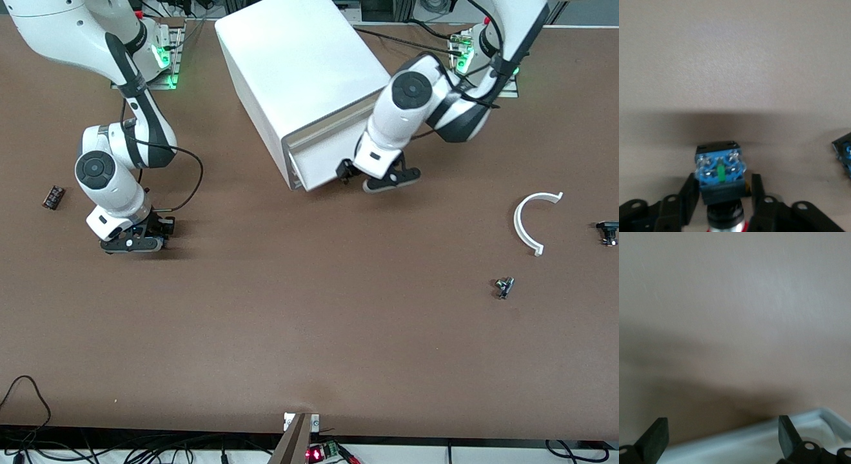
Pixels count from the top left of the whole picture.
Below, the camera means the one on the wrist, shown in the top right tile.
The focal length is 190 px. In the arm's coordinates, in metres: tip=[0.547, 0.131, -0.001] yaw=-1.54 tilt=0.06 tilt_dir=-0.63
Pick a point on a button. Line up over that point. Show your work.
Button: pixel (720, 176)
Going straight down, the gripper lands at: (726, 185)
Offset right in the picture: about -0.003 m
Offset up in the picture: about 0.020 m
Picture right, in the arm's axes = (cos(yaw), sin(yaw)) = (cos(-1.54), sin(-1.54)) = (0.031, -1.000)
Picture up, in the arm's axes = (-sin(yaw), cos(yaw)) = (1.000, 0.031)
Move = offset right * picture right + offset up * picture up = -0.003 * (0.031, -1.000) + 0.020 * (1.000, 0.031) = (0.020, 0.004) m
Goal = tip + move = (0.547, 0.131) + (0.020, 0.004) = (0.567, 0.135) m
Distance to move = sqrt(0.020^2 + 0.004^2) = 0.02040 m
Lined up to begin with (within 0.02 m)? 0.02040 >= 0.02, so no
